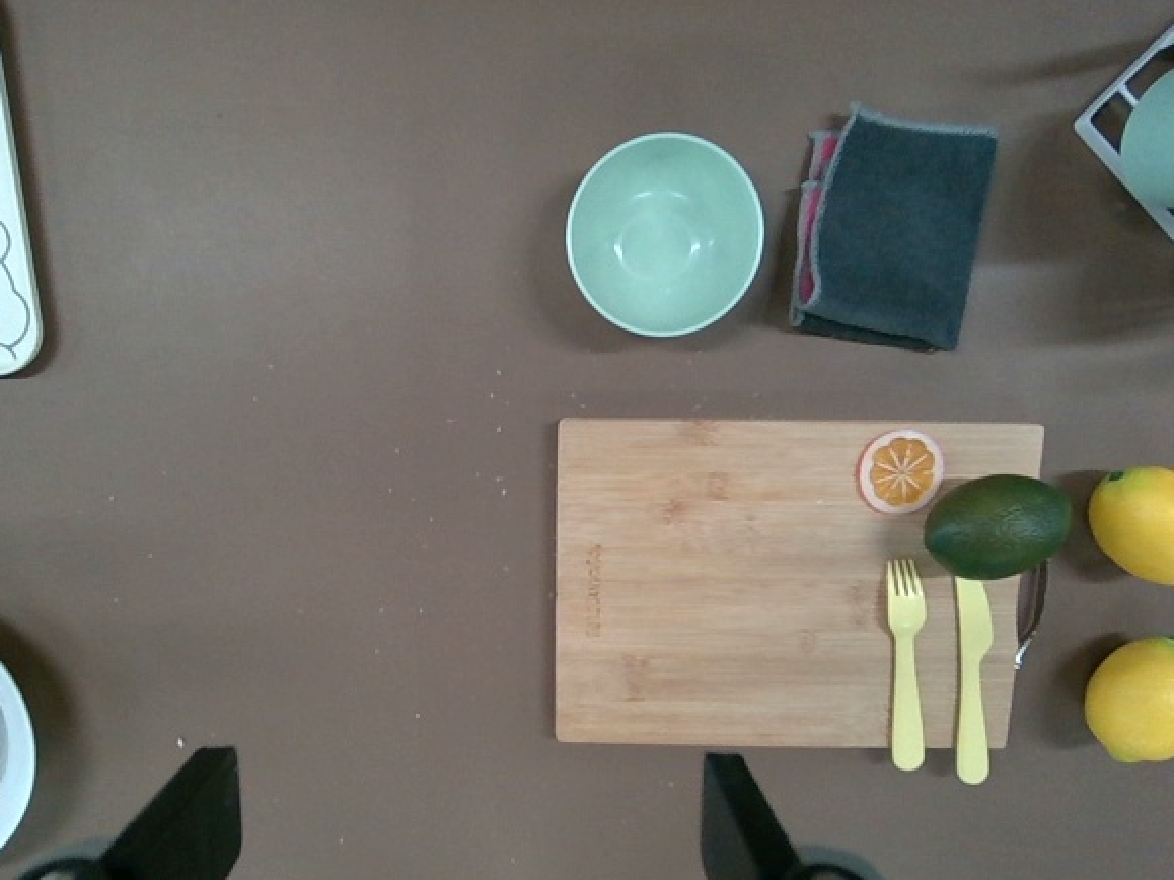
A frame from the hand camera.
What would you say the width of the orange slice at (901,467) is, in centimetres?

5.5 cm

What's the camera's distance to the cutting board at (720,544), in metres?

0.547 m

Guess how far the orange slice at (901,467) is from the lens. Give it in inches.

20.8 in

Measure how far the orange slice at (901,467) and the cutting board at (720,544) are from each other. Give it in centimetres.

13.1 cm

